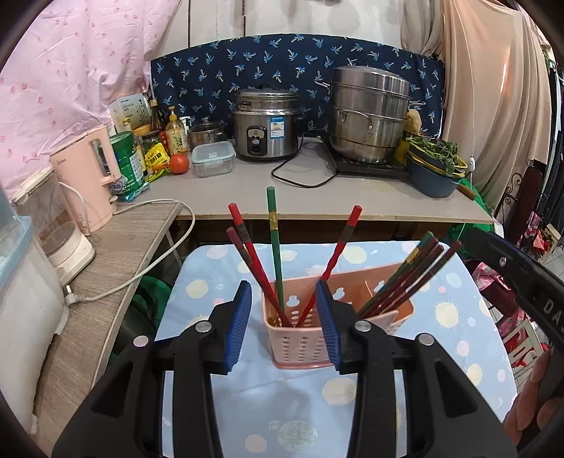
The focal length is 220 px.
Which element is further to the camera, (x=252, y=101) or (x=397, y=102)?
(x=252, y=101)

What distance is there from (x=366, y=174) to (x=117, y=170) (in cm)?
76.2

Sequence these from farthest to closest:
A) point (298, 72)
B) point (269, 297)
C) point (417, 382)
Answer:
point (298, 72), point (269, 297), point (417, 382)

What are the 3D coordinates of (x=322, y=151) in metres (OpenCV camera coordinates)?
(0.168, -0.331, 0.882)

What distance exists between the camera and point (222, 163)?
657 mm

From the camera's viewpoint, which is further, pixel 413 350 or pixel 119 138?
pixel 119 138

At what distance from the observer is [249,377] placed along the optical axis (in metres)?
0.259

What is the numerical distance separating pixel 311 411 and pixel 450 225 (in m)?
0.904

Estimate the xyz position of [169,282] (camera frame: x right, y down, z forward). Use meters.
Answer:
(-0.365, 0.172, 0.612)

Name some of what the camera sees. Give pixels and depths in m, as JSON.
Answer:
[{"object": "dotted blue cloth", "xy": [455, 317], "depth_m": 0.299}]

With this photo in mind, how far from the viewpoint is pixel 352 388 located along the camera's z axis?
9.36 inches

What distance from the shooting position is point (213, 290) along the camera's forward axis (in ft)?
1.268

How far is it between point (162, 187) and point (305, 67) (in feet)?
2.489

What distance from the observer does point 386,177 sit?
2.284 ft

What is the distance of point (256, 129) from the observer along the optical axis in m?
0.664

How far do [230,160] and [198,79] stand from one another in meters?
0.529

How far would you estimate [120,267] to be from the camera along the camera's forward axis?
330 millimetres

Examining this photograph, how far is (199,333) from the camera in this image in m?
0.070
